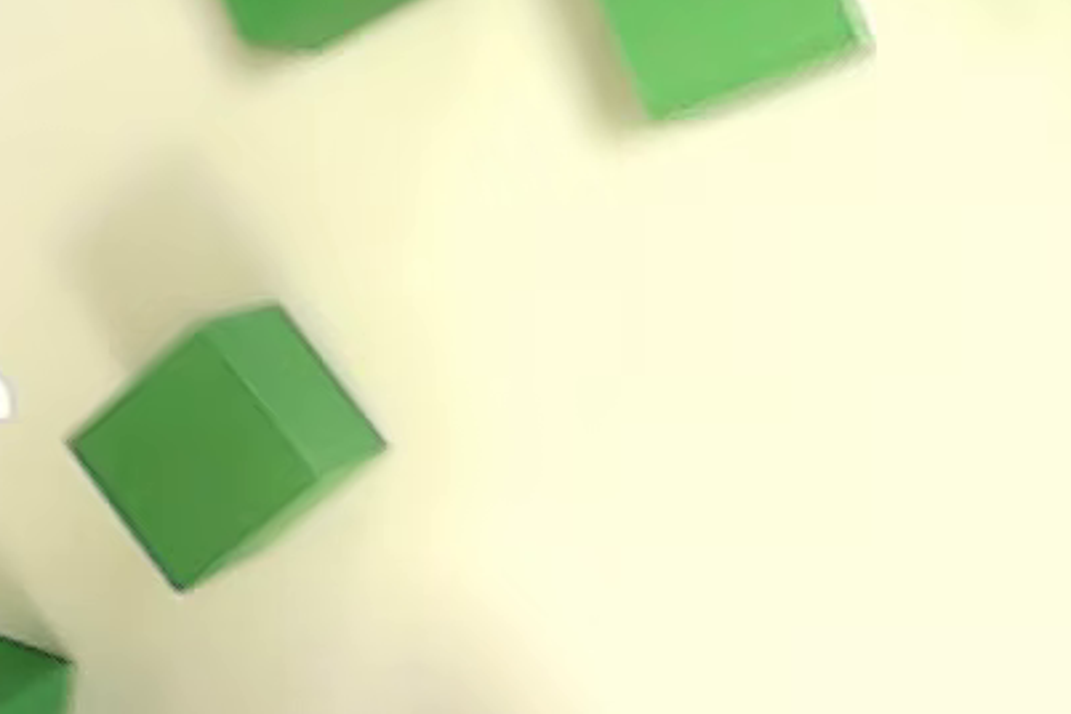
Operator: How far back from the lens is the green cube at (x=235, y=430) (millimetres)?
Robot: 149 millimetres
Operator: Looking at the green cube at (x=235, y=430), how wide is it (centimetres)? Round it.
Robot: 3 centimetres
